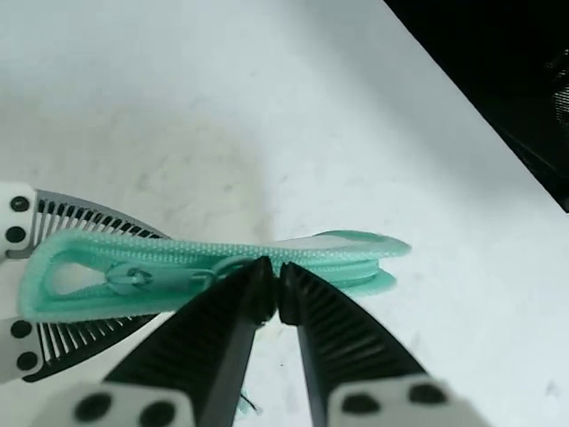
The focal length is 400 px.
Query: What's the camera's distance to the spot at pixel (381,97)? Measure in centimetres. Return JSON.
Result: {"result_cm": 39.1}
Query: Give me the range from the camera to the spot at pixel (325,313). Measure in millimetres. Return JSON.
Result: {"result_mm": 107}
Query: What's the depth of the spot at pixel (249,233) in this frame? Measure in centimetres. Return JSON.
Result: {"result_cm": 33.3}
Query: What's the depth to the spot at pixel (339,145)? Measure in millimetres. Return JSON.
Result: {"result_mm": 368}
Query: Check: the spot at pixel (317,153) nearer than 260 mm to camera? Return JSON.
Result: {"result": false}
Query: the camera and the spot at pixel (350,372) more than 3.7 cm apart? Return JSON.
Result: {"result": true}
